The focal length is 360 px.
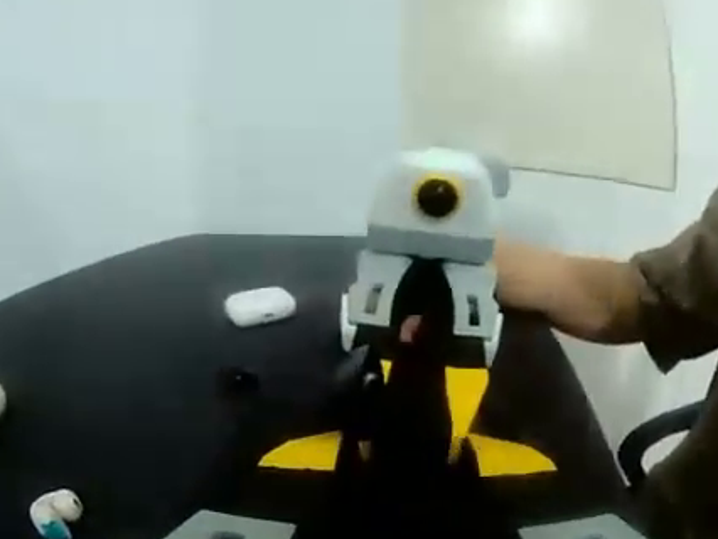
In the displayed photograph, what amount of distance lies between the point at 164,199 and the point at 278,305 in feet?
1.838

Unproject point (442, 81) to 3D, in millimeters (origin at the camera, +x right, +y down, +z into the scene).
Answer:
(149, -360, 601)

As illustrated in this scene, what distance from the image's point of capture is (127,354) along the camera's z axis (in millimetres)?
222

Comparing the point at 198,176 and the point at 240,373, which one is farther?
the point at 198,176

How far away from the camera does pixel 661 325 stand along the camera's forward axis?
252 mm

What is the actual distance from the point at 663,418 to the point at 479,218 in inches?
15.80

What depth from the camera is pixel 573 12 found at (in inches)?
19.37

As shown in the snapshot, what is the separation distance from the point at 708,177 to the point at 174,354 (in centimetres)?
98.5

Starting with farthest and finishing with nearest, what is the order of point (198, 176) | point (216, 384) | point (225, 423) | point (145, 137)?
point (198, 176), point (145, 137), point (216, 384), point (225, 423)

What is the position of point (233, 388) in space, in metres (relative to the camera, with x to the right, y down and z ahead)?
(-0.075, 0.068, 0.193)

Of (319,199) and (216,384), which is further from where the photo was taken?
(319,199)

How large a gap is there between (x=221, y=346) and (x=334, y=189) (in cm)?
49.9

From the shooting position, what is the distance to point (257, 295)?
293 millimetres

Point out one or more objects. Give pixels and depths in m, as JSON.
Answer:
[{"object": "black table", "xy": [112, 347], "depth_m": 0.231}, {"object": "plain white wall", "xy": [164, 74], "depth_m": 0.596}, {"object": "pale board", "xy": [543, 42], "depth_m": 0.532}, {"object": "office chair", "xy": [658, 438], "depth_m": 0.292}]

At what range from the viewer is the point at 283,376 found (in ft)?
0.680

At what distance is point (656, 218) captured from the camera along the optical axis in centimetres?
55.3

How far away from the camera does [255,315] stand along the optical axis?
27.7 centimetres

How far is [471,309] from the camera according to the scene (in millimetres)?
183
